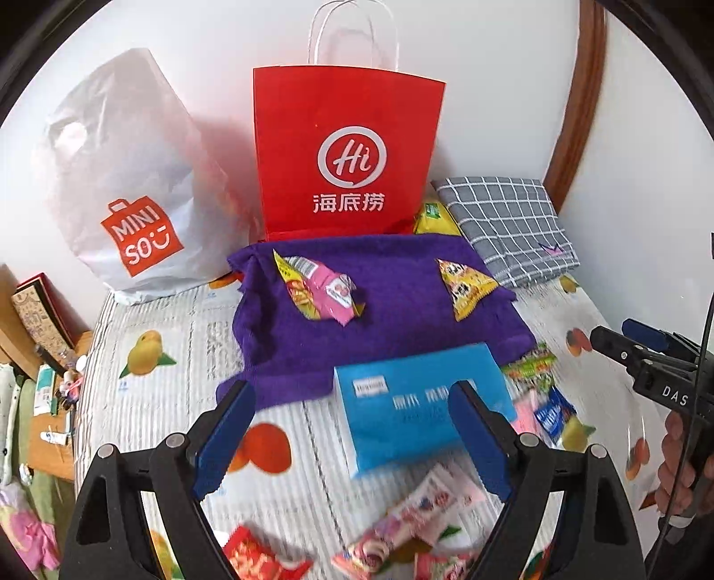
From the lens, the blue rectangular tissue pack at (x=411, y=408) is about 20 centimetres away.
The camera sees the grey checked folded cloth at (x=509, y=222) at a depth of 45 centimetres.
Of the pink-and-yellow snack packet at (x=319, y=290) and point (x=286, y=222), the one sitting further away is point (x=286, y=222).
Depth-wise, of the purple fleece cloth at (x=393, y=312) and the fruit-print white cover at (x=156, y=383), the nearer is the fruit-print white cover.
In this image, the depth of the yellow triangular snack packet at (x=464, y=285) is roughly 33 centimetres.
The distance separating the purple fleece cloth at (x=393, y=312) and the yellow triangular snack packet at (x=464, y=285) is roughly 10 centimetres.
The range from the camera to point (x=543, y=428) is 24 centimetres.
Depth-wise, of point (x=314, y=239) and point (x=298, y=359), the nearer is point (x=298, y=359).
